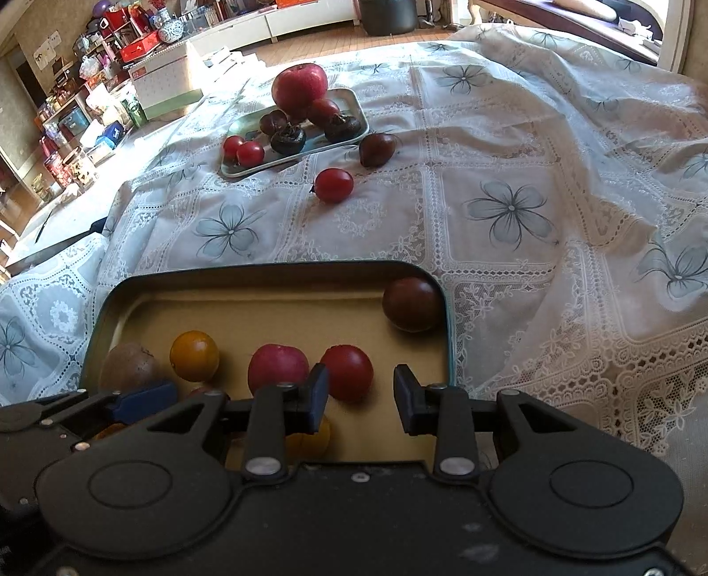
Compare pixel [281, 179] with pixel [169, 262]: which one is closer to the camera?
pixel [169, 262]

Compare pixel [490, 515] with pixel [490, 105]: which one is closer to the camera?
pixel [490, 515]

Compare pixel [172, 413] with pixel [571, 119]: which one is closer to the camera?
pixel [172, 413]

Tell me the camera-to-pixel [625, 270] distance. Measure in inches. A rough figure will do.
6in

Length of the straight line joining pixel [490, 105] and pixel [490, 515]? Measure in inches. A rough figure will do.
16in

